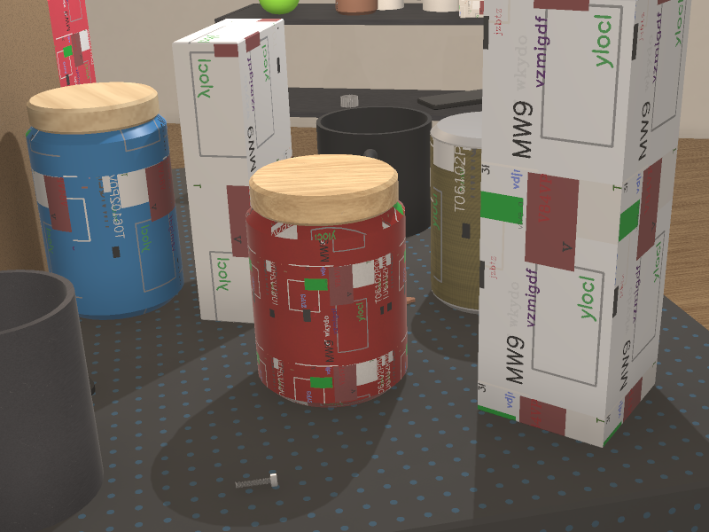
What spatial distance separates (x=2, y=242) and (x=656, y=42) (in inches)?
14.84

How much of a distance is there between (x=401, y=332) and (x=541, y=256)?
9.5 centimetres

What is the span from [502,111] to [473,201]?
0.14 metres

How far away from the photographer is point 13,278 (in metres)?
0.43

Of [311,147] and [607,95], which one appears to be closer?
[607,95]

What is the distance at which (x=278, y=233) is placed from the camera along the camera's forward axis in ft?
1.50

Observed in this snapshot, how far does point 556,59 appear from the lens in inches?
15.68

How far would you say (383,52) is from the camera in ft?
12.51

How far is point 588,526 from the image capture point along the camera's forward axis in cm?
41.7

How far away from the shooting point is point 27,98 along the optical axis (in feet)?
2.07

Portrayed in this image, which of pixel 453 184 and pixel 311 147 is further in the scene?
pixel 311 147

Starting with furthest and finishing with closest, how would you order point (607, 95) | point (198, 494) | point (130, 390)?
point (130, 390), point (198, 494), point (607, 95)

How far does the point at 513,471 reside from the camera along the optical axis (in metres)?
0.43

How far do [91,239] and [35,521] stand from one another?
0.21 metres

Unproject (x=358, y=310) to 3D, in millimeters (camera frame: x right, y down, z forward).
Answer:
(2, 22, 468)

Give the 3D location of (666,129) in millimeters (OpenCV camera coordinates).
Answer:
(140, -61, 433)

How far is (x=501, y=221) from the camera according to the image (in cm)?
44.0

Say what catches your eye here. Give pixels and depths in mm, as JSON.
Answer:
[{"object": "jar", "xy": [106, 196], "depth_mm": 563}, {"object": "box", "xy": [229, 146], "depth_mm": 545}]
